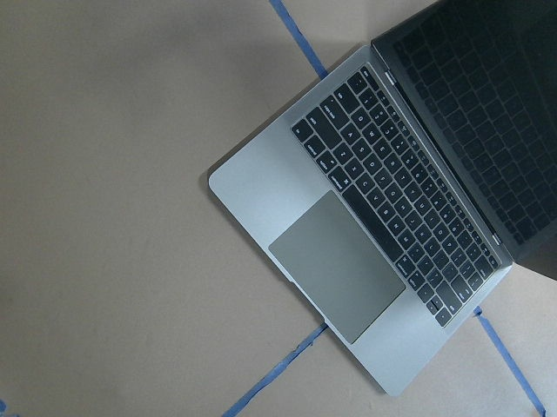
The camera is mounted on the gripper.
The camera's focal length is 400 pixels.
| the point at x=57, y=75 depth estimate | 12.6 inches |
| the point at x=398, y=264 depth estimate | 16.7 inches |
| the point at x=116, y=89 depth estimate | 13.2 inches |
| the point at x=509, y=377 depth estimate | 19.3 inches |
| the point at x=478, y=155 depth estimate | 17.3 inches |
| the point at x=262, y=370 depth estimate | 15.3 inches |
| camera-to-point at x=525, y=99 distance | 17.7 inches |
